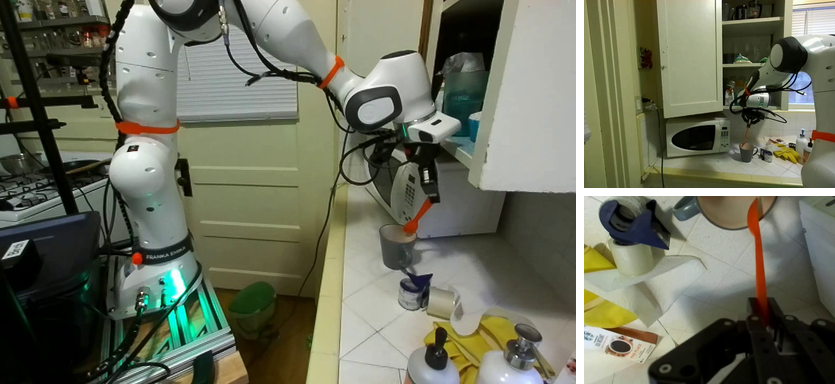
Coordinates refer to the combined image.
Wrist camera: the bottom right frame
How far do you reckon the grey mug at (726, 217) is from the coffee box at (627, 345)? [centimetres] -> 36.8 cm
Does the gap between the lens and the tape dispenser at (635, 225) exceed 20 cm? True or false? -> True
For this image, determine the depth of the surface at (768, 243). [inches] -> 14.4 in
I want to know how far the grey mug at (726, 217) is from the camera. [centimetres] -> 24.7 cm
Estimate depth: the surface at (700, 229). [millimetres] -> 332 mm
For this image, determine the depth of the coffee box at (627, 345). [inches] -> 17.9 in
